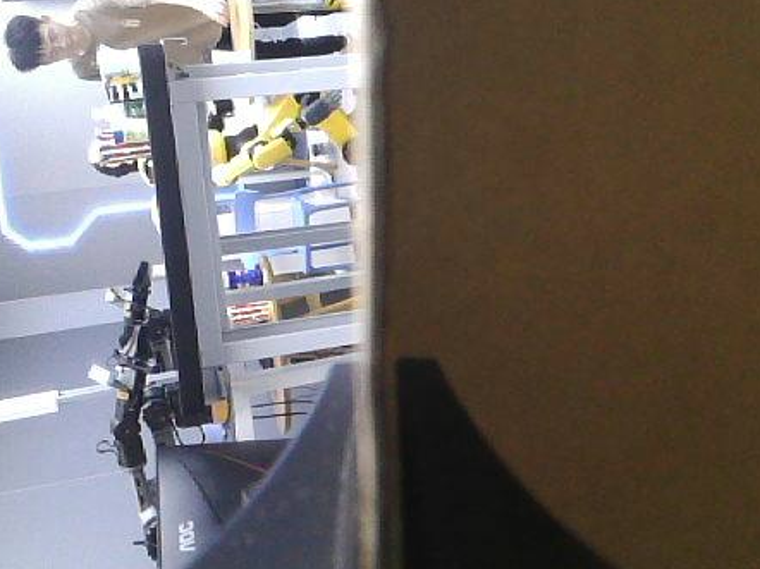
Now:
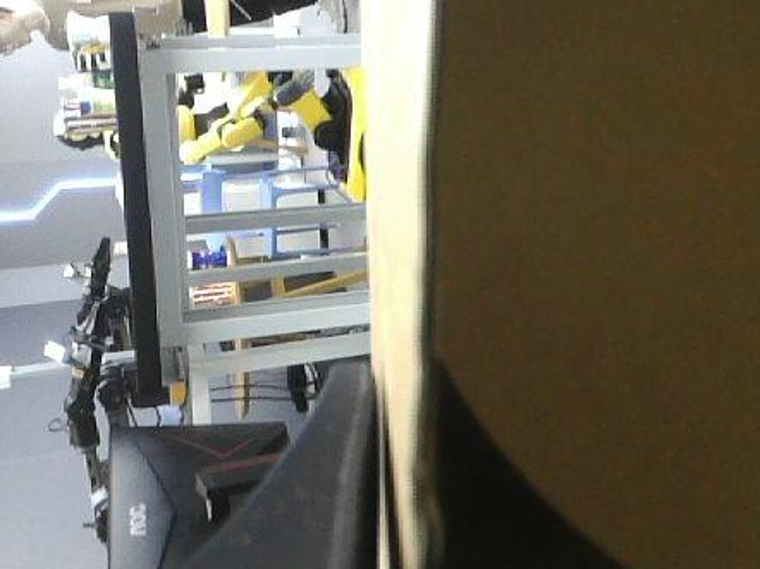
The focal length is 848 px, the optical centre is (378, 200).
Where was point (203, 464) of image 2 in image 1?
[247, 480]
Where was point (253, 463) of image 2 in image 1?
hidden
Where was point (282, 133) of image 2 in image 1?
[312, 151]
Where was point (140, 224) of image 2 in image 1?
[176, 245]
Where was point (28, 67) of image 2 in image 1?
[62, 101]
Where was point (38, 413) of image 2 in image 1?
[86, 435]
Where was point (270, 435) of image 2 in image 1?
hidden
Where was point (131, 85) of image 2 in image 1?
[162, 111]
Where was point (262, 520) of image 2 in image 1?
on the gripper
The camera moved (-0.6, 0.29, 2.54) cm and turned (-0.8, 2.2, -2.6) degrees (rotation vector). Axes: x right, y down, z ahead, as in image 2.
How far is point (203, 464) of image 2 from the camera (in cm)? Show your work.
In image 1: (247, 480)
Lens distortion: small
Without the rotation = (247, 480) rotated by (0.8, -2.2, 2.6) degrees = (202, 462)
Disparity in y = 462 - 464 = -2 px, too small to triangulate
Depth by eye: about 140.9 cm
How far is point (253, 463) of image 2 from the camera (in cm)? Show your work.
In image 1: hidden, so can't triangulate
Depth by eye: about 139.4 cm
